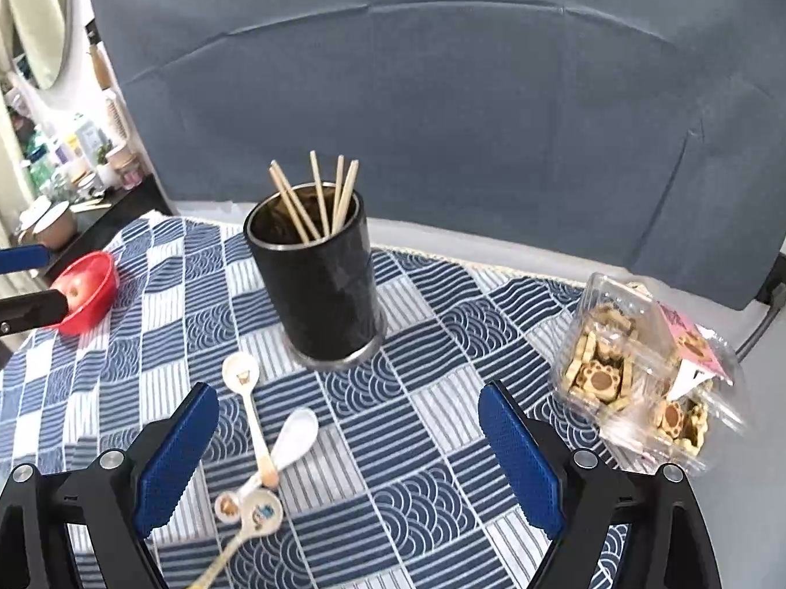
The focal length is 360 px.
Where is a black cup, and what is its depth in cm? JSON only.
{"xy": [320, 284], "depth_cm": 28.7}
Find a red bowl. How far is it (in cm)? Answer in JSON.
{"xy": [89, 282], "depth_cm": 45.6}
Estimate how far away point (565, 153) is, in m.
0.316
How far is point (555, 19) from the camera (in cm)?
21.8
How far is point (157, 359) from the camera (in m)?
0.413
